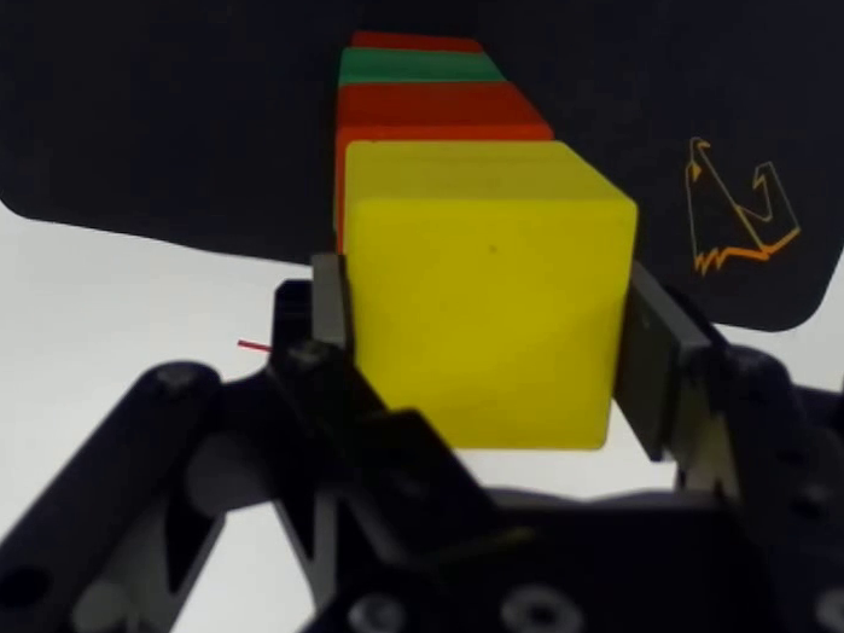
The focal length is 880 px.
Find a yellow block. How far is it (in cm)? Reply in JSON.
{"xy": [493, 226], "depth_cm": 15.5}
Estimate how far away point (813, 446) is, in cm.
10.2
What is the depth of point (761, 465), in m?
0.10
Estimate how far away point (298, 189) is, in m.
0.37
